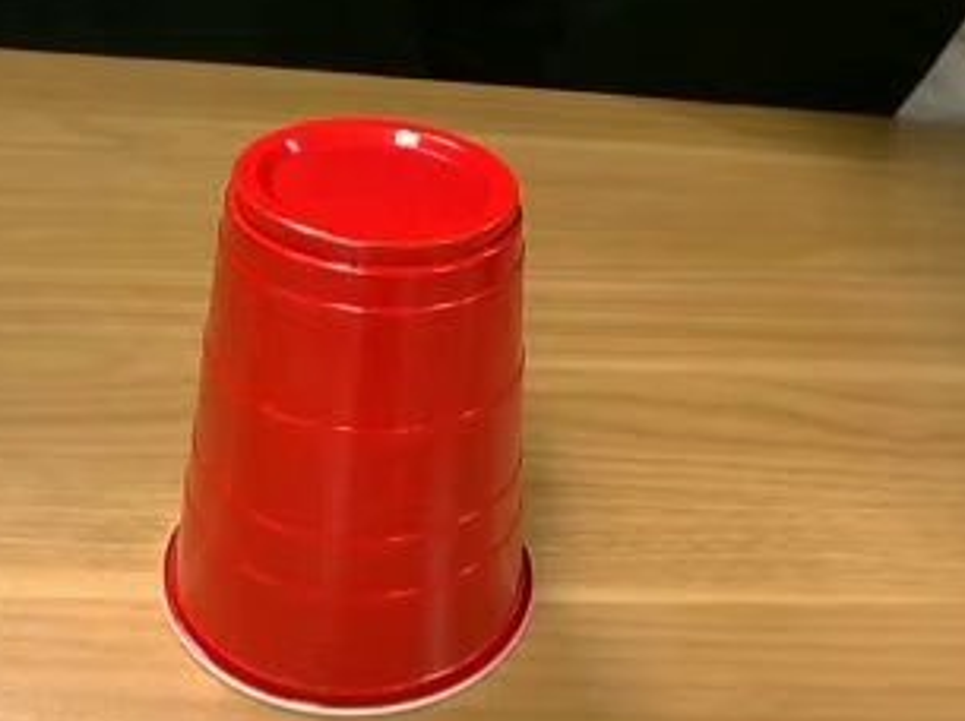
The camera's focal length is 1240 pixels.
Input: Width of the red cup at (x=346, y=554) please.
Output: Close to 69 mm.
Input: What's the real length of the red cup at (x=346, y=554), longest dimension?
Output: Maybe 134 mm.
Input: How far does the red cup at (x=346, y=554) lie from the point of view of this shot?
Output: That's 261 mm.
